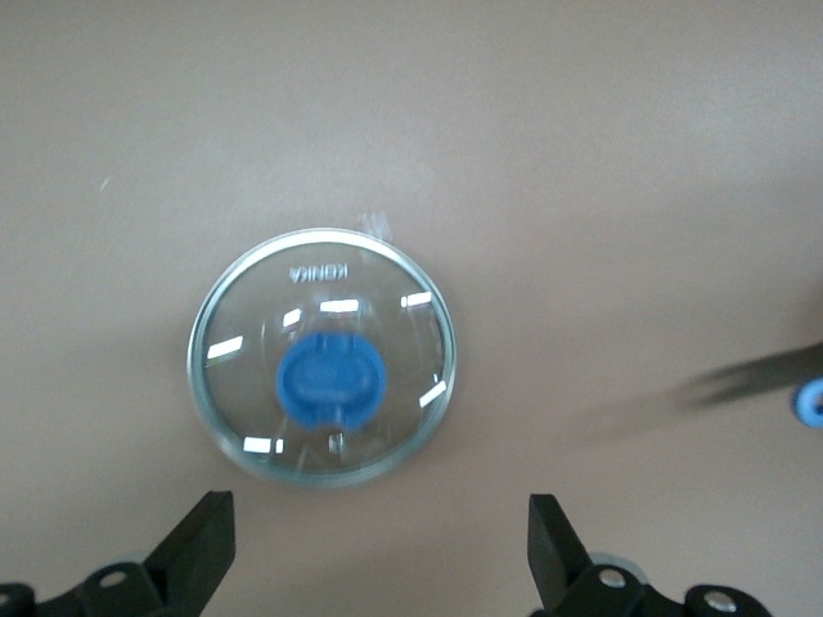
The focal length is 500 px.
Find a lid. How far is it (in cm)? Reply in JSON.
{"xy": [322, 347], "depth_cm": 31.5}
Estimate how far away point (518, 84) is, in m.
0.332
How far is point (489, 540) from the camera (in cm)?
37.7
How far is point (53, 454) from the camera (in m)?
0.308
